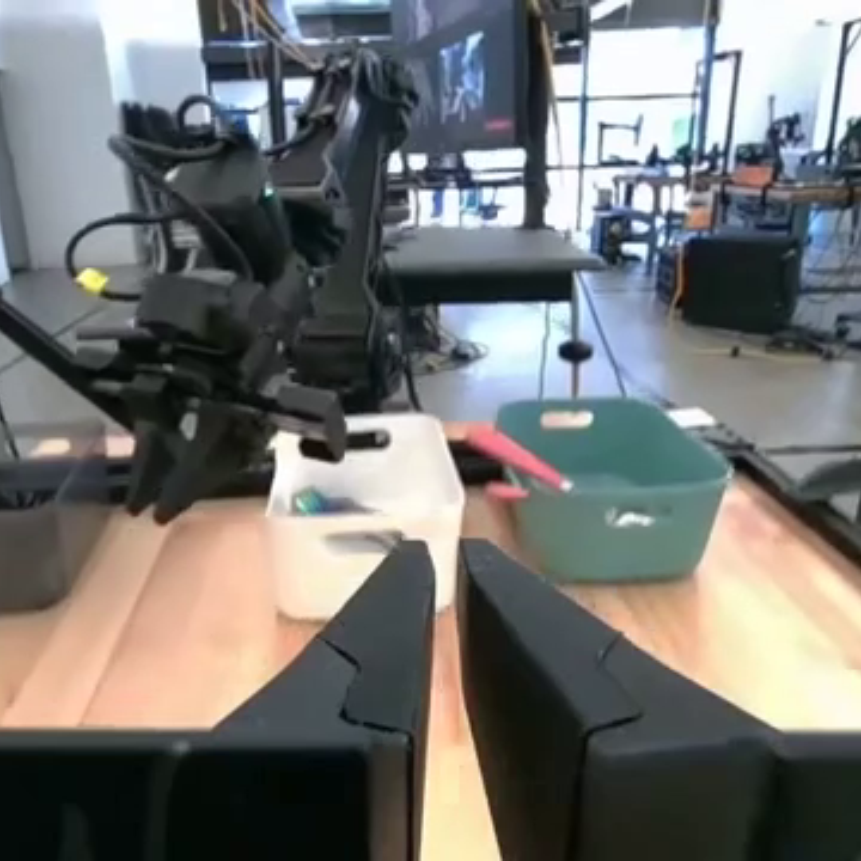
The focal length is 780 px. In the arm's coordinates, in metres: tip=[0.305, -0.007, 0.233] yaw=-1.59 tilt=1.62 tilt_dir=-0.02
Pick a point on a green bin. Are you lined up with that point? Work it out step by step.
Green bin: at (618, 529)
Going straight down, the gripper lands: below the picture
Error right in the picture ≈ 0.152 m
Error up in the picture ≈ 0.387 m
Picture right, in the arm's axes = (cos(yaw), sin(yaw)) = (cos(-1.59), sin(-1.59)) = (-0.019, -1.000)
Picture up, in the arm's axes = (-sin(yaw), cos(yaw)) = (1.000, -0.019)
Move = error right × picture right + error up × picture up = 0.152 × (-0.019, -1.000) + 0.387 × (1.000, -0.019) = (0.384, -0.159) m
Goal = tip + move = (0.305, -0.007) + (0.384, -0.159) = (0.689, -0.166) m
Length of the move = √(0.384² + (-0.159)²) = 0.416 m
Lined up (within 0.02 m)? 0.416 ≥ 0.02, so no
